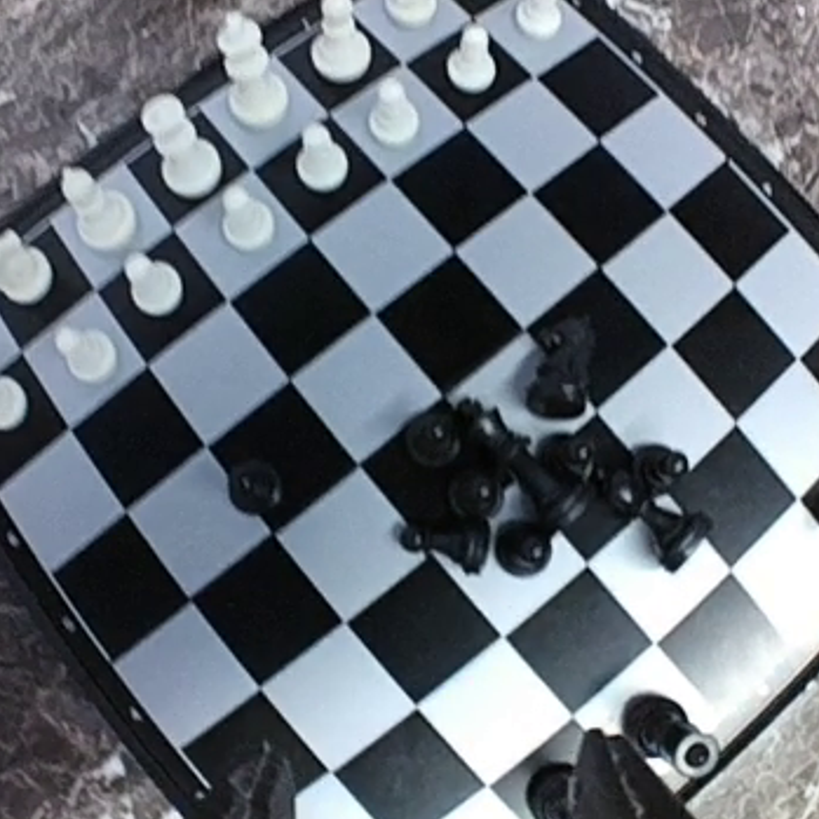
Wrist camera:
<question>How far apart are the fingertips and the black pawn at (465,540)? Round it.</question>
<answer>About 0.12 m straight-line.</answer>
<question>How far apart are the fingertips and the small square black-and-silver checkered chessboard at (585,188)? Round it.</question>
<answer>About 0.20 m straight-line.</answer>
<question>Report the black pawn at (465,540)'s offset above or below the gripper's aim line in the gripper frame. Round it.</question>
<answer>You'd move 0.04 m down.</answer>
